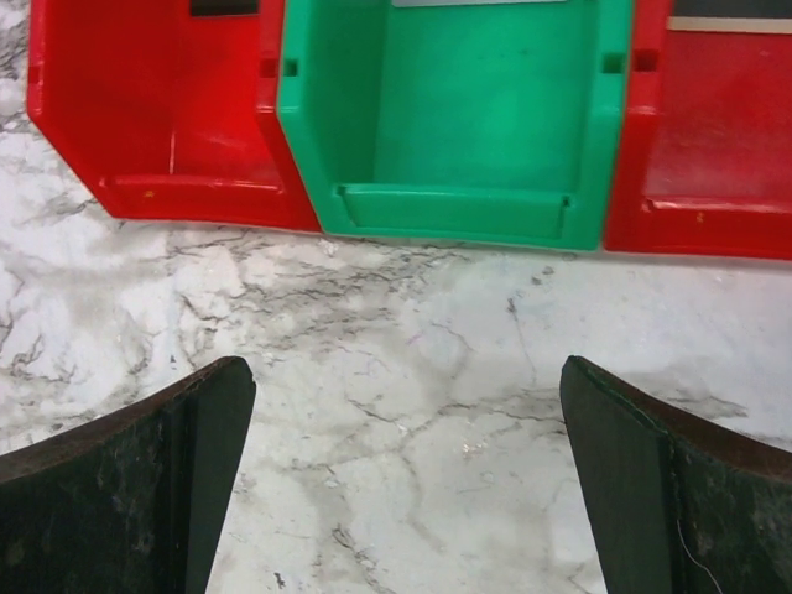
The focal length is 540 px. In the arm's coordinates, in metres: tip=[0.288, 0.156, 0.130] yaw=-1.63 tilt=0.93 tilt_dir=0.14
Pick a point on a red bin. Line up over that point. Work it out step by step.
Red bin: at (781, 157)
Where the gripper would land: (475, 344)
Gap right in the picture ≈ 0.132 m
Gap up in the picture ≈ 0.080 m
Picture right, in the arm's axes = (cos(yaw), sin(yaw)) = (cos(-1.63), sin(-1.63)) = (-0.059, -0.998)
Picture up, in the arm's axes = (-sin(yaw), cos(yaw)) = (0.998, -0.059)
Move = gap right × picture right + gap up × picture up = 0.132 × (-0.059, -0.998) + 0.080 × (0.998, -0.059) = (0.072, -0.136) m
Goal = tip + move = (0.288, 0.156) + (0.072, -0.136) = (0.360, 0.020) m
Length of the move = √(0.072² + (-0.136)²) = 0.154 m
Lined up to begin with (within 0.02 m)? 0.154 ≥ 0.02, so no
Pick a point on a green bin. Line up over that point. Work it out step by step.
Green bin: at (451, 104)
Where the gripper would land: (475, 344)
Gap right in the picture ≈ -0.009 m
Gap up in the picture ≈ 0.116 m
Picture right, in the arm's axes = (cos(yaw), sin(yaw)) = (cos(-1.63), sin(-1.63)) = (-0.059, -0.998)
Picture up, in the arm's axes = (-sin(yaw), cos(yaw)) = (0.998, -0.059)
Move = gap right × picture right + gap up × picture up = -0.009 × (-0.059, -0.998) + 0.116 × (0.998, -0.059) = (0.116, 0.002) m
Goal = tip + move = (0.288, 0.156) + (0.116, 0.002) = (0.404, 0.158) m
Length of the move = √(0.116² + 0.002²) = 0.116 m
Lined up to begin with (within 0.02 m)? 0.116 ≥ 0.02, so no
